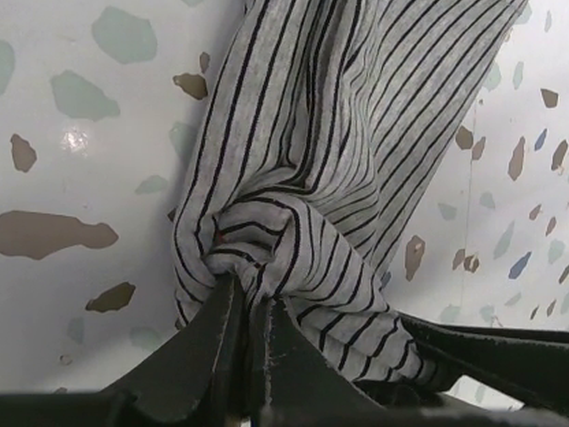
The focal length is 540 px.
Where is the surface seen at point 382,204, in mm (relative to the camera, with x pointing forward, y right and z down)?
(182, 33, -3)

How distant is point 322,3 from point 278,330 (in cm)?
8.6

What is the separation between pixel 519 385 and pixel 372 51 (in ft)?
0.317

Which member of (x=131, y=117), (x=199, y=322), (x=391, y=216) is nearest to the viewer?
(x=199, y=322)

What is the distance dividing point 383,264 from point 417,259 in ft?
0.104

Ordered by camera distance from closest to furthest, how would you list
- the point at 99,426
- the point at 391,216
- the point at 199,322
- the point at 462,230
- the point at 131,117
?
1. the point at 99,426
2. the point at 199,322
3. the point at 131,117
4. the point at 391,216
5. the point at 462,230

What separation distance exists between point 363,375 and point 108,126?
0.324 ft

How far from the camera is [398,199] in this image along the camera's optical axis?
0.187 metres

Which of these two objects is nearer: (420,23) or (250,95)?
(250,95)

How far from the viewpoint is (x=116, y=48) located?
0.400ft

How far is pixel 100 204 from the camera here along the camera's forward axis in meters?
0.133

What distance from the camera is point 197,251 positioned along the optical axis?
142 mm

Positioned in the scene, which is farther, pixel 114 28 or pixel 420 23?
pixel 420 23

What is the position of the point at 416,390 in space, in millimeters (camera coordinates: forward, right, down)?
(156, 38, 52)

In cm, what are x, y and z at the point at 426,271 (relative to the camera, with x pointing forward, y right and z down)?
(23.1, 6.1, 2.5)

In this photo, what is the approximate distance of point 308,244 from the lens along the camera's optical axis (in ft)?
0.449

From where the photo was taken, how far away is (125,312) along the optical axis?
0.148m

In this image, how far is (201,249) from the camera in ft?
0.467

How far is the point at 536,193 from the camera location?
267mm

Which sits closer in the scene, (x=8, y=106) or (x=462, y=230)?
(x=8, y=106)

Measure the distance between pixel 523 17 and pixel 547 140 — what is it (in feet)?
0.229

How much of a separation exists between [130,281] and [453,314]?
169mm

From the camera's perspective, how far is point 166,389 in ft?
0.247
